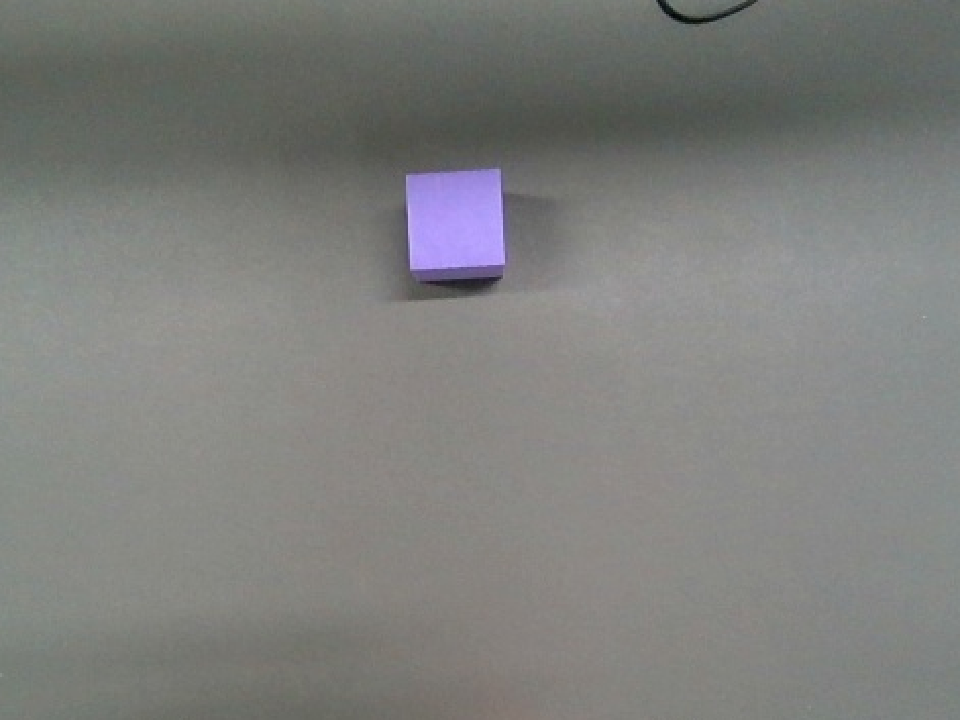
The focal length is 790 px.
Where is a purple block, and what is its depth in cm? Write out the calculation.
Position in the image: (453, 207)
Edge pixels: (453, 171), (458, 277)
Span in pixels = √((458 − 453)² + (277 − 171)²) = 106 px
Real span ≈ 6.6 cm
Distance from the camera = focal length × real span / span in pixels = 790 × 6.6 / 106 = 49.2 cm
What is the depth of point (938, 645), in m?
0.58
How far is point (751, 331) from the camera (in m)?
0.56
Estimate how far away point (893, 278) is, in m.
0.55
